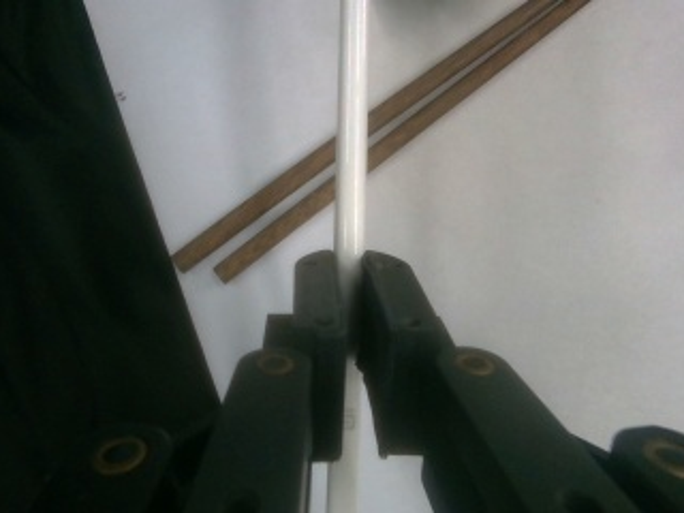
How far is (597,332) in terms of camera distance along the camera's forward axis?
7.38 inches

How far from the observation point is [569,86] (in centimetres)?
17.4

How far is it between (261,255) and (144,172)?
48 mm

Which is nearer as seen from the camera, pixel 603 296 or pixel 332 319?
pixel 332 319

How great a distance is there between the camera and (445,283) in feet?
0.572

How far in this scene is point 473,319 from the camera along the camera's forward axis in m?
0.178

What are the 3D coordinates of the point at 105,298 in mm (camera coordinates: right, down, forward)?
(-93, 16, 175)

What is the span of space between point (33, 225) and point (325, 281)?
15.0cm

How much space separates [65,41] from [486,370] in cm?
19.4

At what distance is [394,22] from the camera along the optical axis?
0.527 ft

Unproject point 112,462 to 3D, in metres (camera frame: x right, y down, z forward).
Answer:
(-0.027, 0.024, 0.053)

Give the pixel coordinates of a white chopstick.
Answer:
(351, 129)

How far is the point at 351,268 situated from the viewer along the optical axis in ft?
0.294

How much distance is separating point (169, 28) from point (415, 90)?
3.33 inches

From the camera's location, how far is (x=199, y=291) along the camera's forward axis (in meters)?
0.158

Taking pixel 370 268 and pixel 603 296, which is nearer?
pixel 370 268

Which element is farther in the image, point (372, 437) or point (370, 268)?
point (372, 437)

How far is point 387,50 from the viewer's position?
16.1 centimetres
